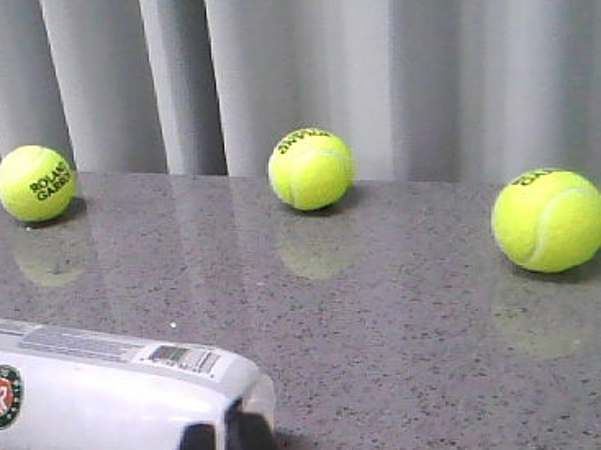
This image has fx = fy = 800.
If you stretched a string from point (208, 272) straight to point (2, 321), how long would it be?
8 inches.
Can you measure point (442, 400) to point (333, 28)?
15 inches.
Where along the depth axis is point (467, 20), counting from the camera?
27 inches.
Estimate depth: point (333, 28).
28 inches.
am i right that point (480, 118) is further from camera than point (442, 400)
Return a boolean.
True
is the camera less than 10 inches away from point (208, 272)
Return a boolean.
False
